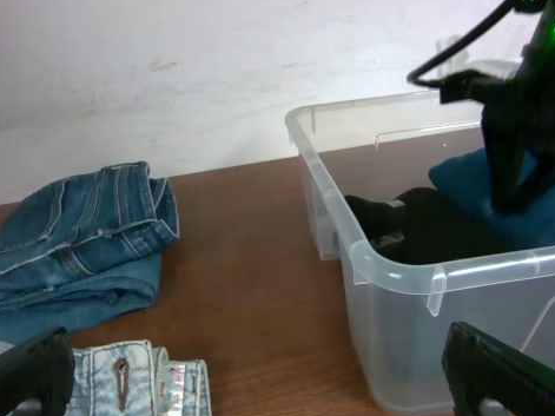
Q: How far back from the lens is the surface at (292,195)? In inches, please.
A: 20.7 in
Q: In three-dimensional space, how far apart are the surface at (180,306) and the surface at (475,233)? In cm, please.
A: 26.3 cm
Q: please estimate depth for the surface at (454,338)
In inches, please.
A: 3.6 in
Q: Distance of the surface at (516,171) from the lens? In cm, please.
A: 28.1 cm
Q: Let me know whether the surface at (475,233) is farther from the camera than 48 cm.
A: no
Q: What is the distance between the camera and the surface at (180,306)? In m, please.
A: 0.353 m
